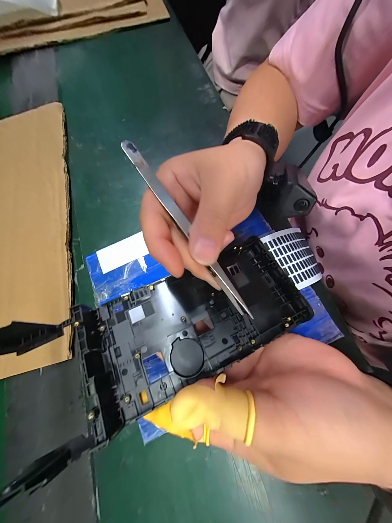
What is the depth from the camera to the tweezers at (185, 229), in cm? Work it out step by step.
Edge pixels: (124, 141), (250, 318)
Physical span across the line of sight ~ 13.2 cm
Span in pixels = sqrt((250 - 124)**2 + (318 - 141)**2) = 217 px
Focal length ~ 170 px
Depth = focal length * physical span / span in pixels = 170 * 13.2 / 217 = 10.3 cm
